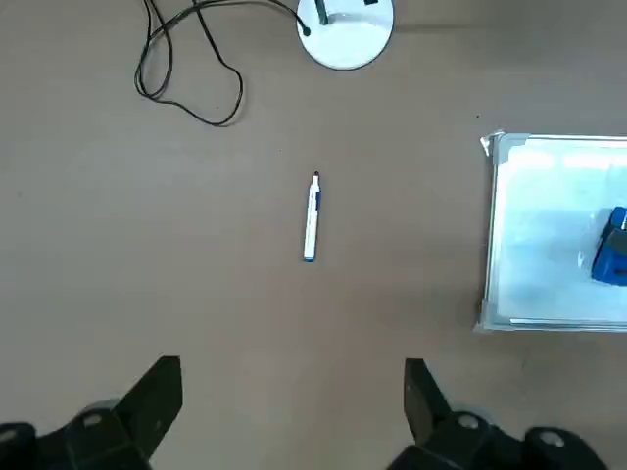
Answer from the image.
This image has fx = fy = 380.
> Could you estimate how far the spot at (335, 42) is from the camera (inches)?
21.7 in
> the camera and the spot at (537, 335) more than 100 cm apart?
No
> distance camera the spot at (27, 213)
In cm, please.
59.7 cm
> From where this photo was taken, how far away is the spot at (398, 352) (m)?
0.601 m
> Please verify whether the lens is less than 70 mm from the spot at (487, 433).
No
